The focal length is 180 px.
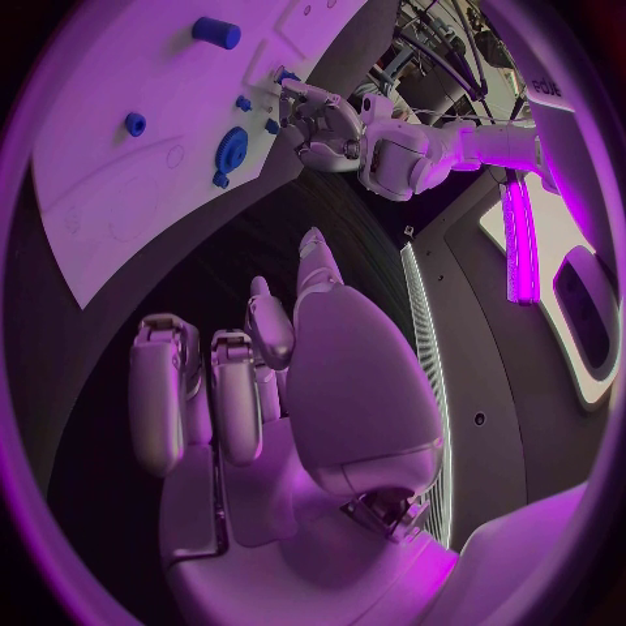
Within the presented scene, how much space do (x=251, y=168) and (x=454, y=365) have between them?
173.0 cm

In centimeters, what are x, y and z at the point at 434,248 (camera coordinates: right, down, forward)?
(171.3, -69.5, 195.4)

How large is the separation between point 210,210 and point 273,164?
0.23m

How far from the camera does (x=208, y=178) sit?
0.21 metres

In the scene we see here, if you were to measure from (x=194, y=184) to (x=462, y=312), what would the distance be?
1.97m

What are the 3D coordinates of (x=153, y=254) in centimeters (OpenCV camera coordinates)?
(-23.3, -7.0, 19.9)

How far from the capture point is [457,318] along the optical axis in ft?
4.34

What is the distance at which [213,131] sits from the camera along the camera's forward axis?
154 millimetres

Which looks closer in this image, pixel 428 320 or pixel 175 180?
pixel 175 180

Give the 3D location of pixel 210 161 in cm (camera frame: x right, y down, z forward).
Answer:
(-13.7, -17.1, 19.0)

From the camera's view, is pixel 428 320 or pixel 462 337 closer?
pixel 462 337

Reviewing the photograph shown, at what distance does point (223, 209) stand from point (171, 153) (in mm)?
227

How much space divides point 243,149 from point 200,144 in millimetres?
76

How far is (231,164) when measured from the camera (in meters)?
0.21

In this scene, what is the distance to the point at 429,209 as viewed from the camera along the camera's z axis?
2122 millimetres

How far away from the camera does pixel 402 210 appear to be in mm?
2223

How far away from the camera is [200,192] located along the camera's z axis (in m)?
0.21

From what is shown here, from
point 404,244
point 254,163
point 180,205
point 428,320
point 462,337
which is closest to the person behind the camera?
point 180,205

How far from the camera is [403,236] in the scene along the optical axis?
2387 millimetres

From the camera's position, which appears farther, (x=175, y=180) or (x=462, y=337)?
(x=462, y=337)

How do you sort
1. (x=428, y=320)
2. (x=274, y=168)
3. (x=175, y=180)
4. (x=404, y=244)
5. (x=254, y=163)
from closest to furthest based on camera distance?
1. (x=175, y=180)
2. (x=254, y=163)
3. (x=274, y=168)
4. (x=428, y=320)
5. (x=404, y=244)

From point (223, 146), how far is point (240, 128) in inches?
1.37

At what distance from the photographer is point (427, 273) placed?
1.92 meters
